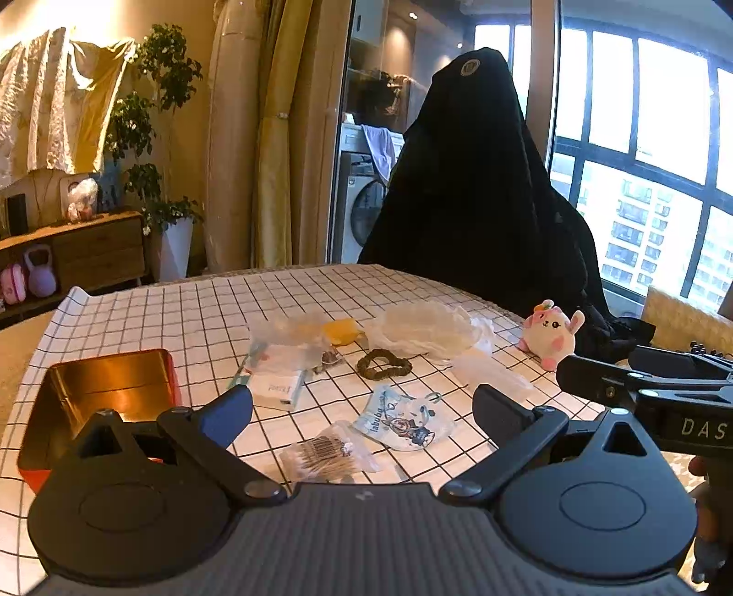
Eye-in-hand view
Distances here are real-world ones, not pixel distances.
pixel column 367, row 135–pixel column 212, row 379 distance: 189.7 cm
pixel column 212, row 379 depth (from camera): 42.3 cm
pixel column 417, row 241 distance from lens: 96.9 cm
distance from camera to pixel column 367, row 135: 192.4 cm
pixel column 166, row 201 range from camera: 163.9 cm
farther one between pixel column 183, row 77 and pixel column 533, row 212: pixel column 183, row 77
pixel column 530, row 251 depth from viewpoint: 83.6 cm
